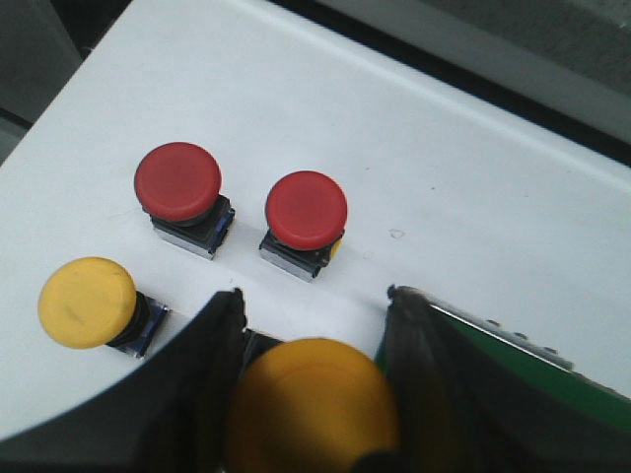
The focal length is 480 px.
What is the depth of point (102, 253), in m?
0.279
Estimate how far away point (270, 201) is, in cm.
22.1
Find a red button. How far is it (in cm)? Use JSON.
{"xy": [306, 207], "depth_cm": 22.1}
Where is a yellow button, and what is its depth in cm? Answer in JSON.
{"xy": [86, 305], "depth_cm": 19.8}
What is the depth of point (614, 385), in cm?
28.3
